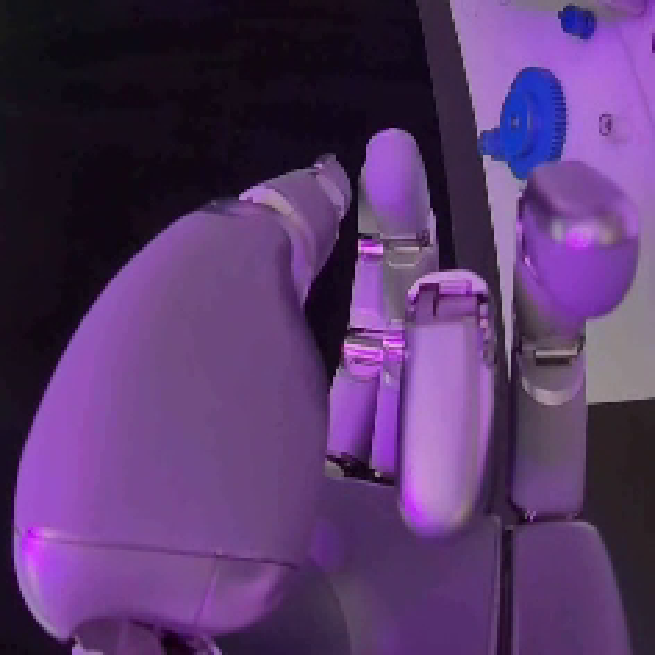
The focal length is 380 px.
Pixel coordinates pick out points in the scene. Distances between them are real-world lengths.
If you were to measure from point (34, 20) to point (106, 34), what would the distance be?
0.271m

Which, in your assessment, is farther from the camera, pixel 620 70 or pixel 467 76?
pixel 467 76

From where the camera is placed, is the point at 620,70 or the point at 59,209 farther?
the point at 59,209

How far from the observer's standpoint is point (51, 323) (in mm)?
512

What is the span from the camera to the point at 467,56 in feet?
0.978

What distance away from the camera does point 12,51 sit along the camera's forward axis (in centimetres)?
59.5

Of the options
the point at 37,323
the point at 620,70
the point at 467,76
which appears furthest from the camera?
the point at 37,323

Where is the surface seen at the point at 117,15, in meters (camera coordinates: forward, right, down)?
(0.597, -0.438, -0.512)

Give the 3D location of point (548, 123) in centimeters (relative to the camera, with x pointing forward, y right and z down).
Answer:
(18.6, 13.1, -9.0)

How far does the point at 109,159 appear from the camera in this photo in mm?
554

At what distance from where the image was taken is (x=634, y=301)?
145mm

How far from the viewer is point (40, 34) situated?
0.598m

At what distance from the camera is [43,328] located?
20.06 inches

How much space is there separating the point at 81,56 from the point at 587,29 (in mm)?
840

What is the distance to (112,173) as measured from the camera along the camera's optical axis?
0.550 m

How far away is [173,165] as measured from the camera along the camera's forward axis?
1.837ft

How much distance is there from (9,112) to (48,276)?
0.363m

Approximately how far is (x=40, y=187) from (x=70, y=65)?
231 mm

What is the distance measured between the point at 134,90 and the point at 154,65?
0.175 feet

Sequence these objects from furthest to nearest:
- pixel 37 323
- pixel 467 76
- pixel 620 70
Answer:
pixel 37 323
pixel 467 76
pixel 620 70

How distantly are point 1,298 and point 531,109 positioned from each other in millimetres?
771

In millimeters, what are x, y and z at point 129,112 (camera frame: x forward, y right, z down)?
(566, -354, -299)
